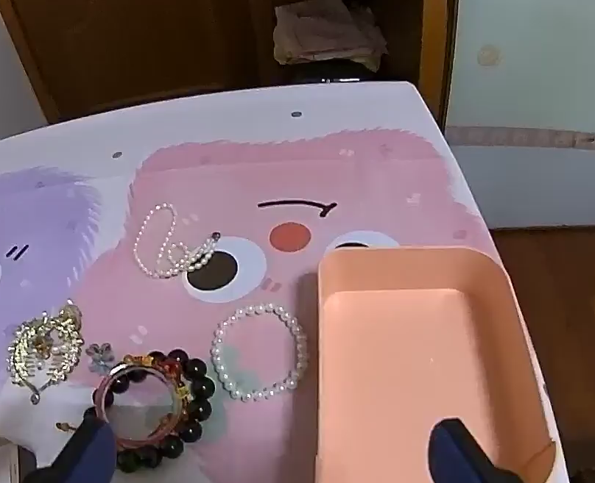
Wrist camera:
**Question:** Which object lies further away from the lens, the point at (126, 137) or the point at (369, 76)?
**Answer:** The point at (369, 76).

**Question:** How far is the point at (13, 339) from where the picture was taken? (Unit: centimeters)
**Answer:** 31.9 cm.

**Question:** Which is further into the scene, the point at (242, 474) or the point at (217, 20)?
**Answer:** The point at (217, 20).

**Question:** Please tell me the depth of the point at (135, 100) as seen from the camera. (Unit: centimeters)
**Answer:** 155.9 cm.

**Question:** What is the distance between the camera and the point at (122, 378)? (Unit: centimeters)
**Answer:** 28.4 cm.

